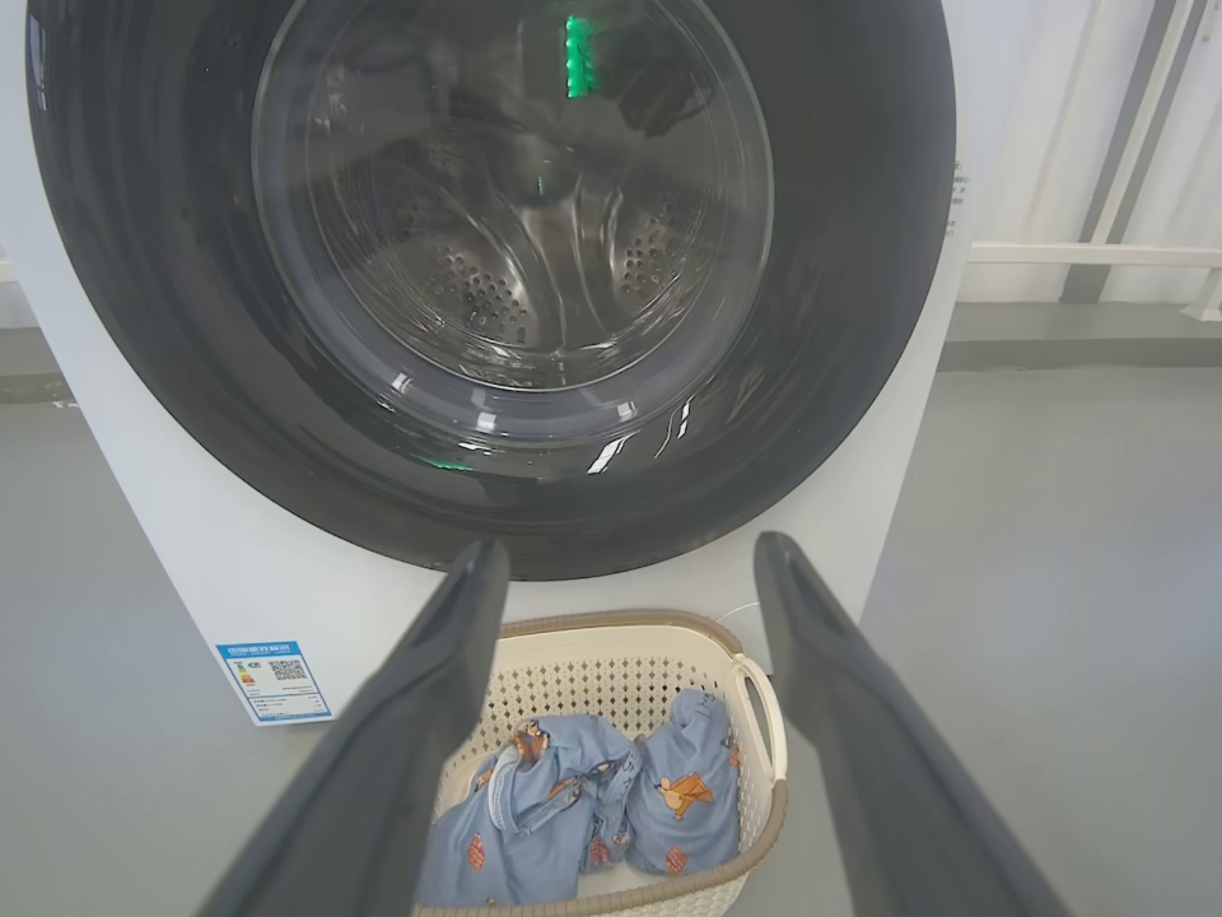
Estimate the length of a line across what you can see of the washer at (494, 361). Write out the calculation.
Real span ≈ 55.9 cm
Edge pixels: (60, 361), (934, 361)
Span in the image = 934 - 60 = 874 px
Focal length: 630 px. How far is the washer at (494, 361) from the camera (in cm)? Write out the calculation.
Depth = focal length × real span / span in the image = 630 × 55.9 / 874 = 40.3 cm
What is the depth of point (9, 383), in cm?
104.4
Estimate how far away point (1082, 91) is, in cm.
114.0
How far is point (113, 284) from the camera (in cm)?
32.4
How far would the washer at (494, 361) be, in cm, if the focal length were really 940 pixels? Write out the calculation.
Depth = focal length × real span / span in the image = 940 × 55.9 / 874 = 60.1 cm
